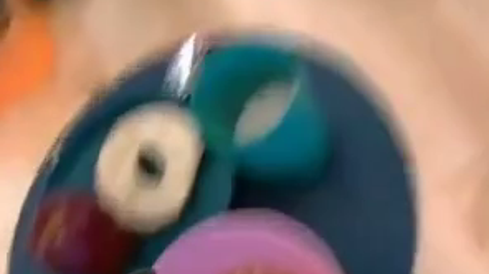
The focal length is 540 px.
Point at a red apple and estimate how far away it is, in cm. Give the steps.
Position in the image: (83, 246)
Opposite edges: (55, 273), (102, 211)
Size in pixels = √((102 − 55)² + (273 − 211)²) = 78 px
Actual size ≈ 5.9 cm
Depth = focal length × actual size / size in pixels = 540 × 5.9 / 78 = 40.8 cm
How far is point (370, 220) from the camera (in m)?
0.388
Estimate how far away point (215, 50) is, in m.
0.373
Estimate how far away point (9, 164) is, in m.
0.580
